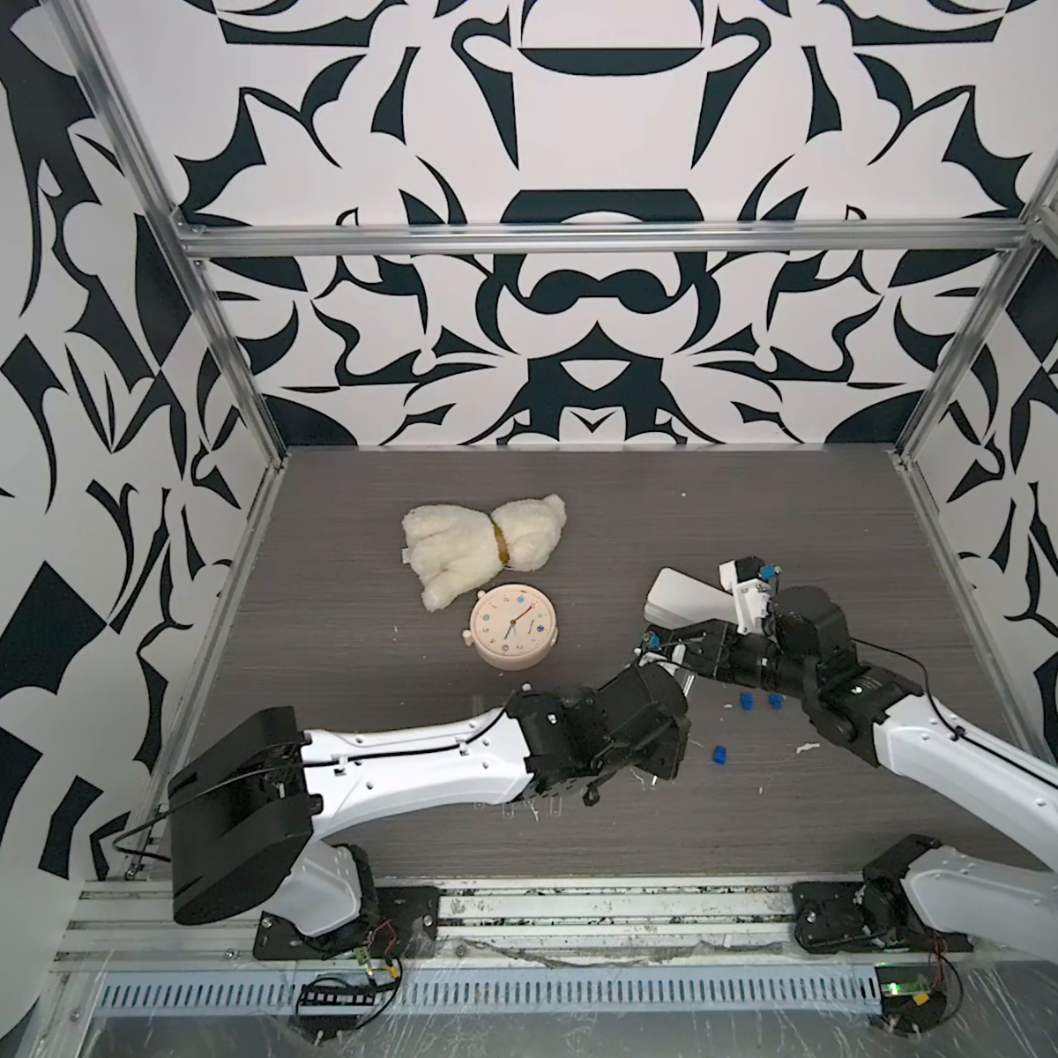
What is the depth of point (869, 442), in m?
1.259
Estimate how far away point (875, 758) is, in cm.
60.4
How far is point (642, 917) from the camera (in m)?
0.771
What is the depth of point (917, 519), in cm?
114.5
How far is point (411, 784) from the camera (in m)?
0.474
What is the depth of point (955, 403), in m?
1.149
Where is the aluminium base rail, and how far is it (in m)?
(711, 928), 0.756 m
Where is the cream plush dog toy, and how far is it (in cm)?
(450, 549), 96.4 cm
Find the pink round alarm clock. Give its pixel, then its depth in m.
(513, 625), 0.969 m
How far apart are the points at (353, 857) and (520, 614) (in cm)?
39.7
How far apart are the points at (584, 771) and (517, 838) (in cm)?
31.3
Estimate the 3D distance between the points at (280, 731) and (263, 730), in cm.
1.2
